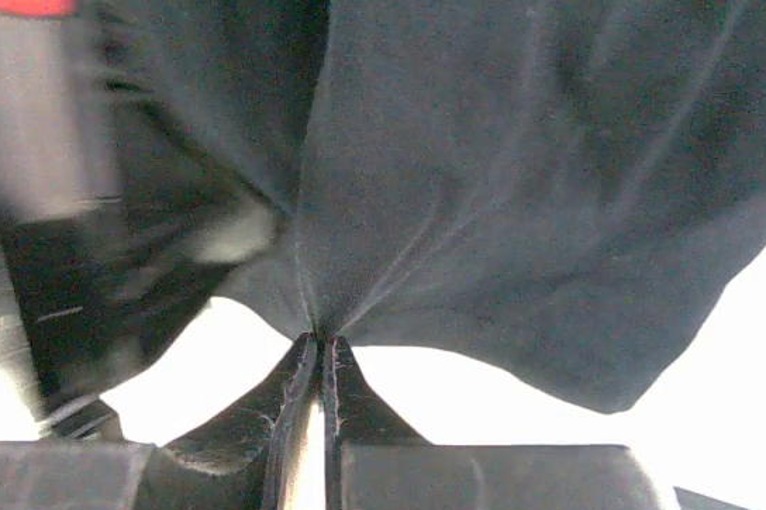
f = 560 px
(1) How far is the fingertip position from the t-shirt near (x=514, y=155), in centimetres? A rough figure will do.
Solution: 8
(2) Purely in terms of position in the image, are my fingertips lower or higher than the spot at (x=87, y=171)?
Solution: lower
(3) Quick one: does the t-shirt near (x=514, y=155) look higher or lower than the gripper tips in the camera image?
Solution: higher
